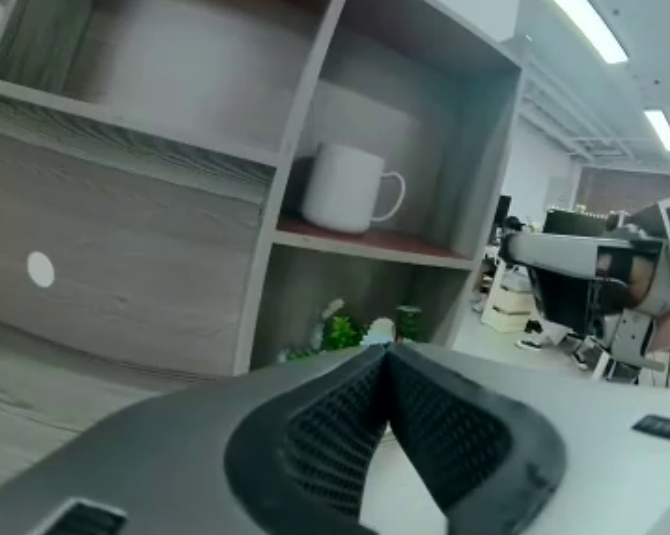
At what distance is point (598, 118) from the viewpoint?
2.399 meters

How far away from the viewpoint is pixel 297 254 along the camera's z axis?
1.370 ft

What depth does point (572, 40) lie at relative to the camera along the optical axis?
1396 millimetres

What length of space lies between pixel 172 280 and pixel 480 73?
1.741 feet

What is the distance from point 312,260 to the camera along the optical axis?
0.428 meters

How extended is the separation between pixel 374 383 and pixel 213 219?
33.0 cm

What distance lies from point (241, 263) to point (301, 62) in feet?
0.937

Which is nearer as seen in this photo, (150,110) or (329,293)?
(150,110)

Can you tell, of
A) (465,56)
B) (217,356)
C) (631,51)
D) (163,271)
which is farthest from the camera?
(631,51)

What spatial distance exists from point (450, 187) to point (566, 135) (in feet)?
15.704

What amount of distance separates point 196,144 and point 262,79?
0.167 m

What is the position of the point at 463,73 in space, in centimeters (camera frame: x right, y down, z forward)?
(18.7, -28.9, 32.4)

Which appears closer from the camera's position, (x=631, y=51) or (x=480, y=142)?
(x=480, y=142)

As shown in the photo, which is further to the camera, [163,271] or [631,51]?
[631,51]

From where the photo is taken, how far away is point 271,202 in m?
0.248

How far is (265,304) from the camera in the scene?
432 millimetres

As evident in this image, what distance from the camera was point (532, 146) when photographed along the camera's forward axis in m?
3.427

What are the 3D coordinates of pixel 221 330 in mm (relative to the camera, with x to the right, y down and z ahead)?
(-168, 97, 427)

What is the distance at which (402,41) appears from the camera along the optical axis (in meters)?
0.295

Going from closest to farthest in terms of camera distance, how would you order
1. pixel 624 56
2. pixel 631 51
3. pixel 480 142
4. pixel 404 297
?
pixel 480 142, pixel 404 297, pixel 624 56, pixel 631 51

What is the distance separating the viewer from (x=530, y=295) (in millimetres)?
2551

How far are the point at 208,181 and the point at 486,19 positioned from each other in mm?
551

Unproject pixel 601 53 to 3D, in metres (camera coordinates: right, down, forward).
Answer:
(1.873, -1.452, 1.035)
